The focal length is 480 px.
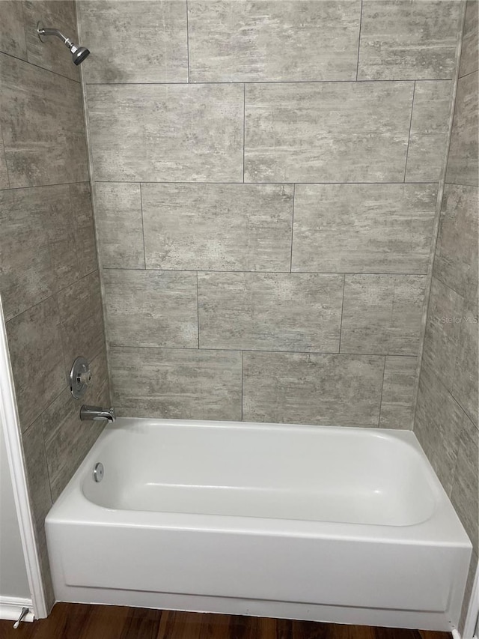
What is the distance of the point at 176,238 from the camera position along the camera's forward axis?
2205 millimetres

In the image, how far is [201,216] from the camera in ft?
7.12

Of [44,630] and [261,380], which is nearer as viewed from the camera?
[44,630]

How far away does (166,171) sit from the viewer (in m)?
2.12

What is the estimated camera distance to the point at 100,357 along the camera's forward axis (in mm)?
2320

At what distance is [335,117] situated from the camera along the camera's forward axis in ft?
6.57

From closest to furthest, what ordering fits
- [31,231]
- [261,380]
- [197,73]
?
1. [31,231]
2. [197,73]
3. [261,380]

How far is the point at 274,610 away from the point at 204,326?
1.21 meters

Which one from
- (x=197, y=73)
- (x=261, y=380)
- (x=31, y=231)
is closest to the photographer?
(x=31, y=231)

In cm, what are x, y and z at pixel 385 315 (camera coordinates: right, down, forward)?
(67, -2, 222)

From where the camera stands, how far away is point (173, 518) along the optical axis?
177 centimetres

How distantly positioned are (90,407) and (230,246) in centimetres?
95

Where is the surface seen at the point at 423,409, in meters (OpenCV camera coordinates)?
(0.85, 0.41, 2.21)

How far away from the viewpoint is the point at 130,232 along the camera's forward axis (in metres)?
2.22

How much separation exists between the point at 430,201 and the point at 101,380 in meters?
1.72

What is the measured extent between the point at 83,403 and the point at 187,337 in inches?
22.2

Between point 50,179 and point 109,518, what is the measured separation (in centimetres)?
127

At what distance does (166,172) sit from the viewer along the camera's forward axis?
212 centimetres

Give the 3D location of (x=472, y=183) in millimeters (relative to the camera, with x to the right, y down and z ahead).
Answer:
(836, -486, 1721)

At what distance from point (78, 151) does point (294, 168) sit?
921 millimetres

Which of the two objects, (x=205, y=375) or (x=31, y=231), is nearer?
(x=31, y=231)

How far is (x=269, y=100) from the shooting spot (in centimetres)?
201
